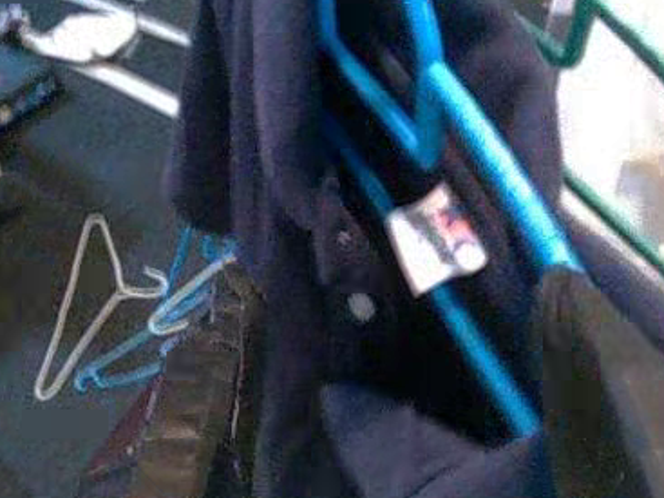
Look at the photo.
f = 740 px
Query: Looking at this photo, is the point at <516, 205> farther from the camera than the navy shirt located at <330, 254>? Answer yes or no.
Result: no
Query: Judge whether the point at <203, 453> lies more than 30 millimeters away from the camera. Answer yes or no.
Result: yes
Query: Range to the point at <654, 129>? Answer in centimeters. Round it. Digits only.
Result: 65
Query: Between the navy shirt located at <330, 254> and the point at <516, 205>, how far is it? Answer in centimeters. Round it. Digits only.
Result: 9
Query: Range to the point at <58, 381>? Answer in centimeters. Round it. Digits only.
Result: 104
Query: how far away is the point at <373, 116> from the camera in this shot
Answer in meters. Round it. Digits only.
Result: 0.24
